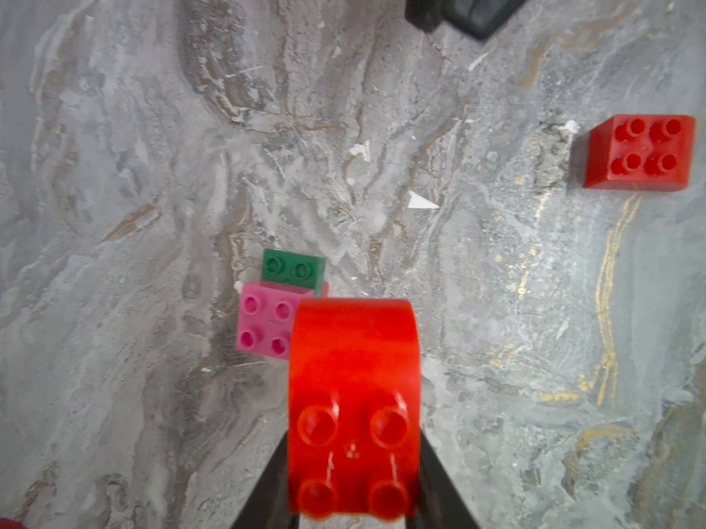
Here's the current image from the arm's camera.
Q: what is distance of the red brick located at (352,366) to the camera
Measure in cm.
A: Around 7.1 cm.
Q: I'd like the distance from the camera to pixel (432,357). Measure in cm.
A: Estimated at 18.8 cm.
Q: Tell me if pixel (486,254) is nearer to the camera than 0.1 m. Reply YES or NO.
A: NO.
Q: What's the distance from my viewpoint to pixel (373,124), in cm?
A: Somewhere near 18.9 cm.
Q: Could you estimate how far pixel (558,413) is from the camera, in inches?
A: 7.1 in.
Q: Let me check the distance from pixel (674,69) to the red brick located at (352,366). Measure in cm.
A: ~23.9 cm
